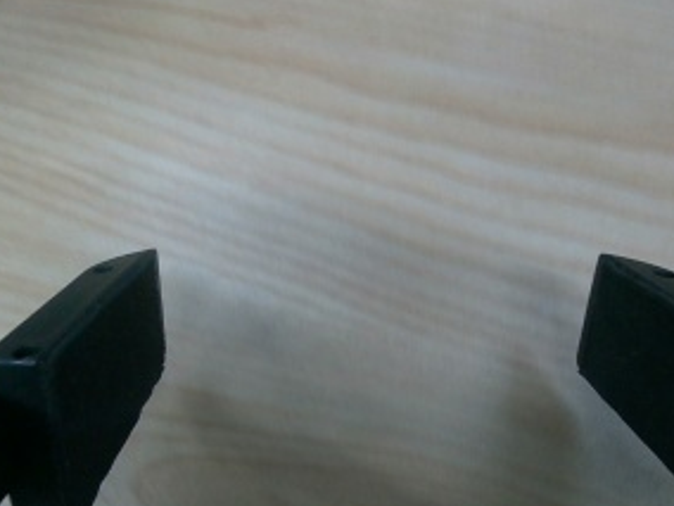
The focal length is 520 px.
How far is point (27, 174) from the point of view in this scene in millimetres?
135

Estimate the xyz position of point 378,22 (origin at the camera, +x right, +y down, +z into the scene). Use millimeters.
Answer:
(13, -72, 163)

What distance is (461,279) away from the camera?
12.1 cm

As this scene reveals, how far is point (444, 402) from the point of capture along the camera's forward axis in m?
0.108

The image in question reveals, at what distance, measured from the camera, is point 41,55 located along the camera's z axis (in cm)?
15.6

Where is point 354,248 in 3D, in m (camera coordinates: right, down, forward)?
(0.004, -0.001, 0.125)

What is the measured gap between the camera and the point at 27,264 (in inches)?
4.82

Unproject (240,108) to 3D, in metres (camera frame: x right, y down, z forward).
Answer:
(-0.027, -0.041, 0.146)

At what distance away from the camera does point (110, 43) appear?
0.520 feet

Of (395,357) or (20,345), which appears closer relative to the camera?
(20,345)

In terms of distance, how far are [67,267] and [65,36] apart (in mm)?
84

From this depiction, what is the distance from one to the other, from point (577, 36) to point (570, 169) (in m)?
0.052

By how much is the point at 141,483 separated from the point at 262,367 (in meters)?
0.033

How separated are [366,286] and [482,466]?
4.5 cm

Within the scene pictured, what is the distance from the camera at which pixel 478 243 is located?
12.5cm

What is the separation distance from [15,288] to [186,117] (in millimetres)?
63

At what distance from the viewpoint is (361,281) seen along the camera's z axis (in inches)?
4.75

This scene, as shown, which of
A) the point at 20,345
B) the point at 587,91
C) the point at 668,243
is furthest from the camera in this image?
the point at 587,91

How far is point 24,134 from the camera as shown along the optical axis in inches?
5.56

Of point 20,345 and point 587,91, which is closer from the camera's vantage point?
point 20,345

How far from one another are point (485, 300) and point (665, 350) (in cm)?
4.6

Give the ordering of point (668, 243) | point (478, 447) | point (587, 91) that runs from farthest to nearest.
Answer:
point (587, 91) → point (668, 243) → point (478, 447)

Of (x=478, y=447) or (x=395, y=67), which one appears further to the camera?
(x=395, y=67)
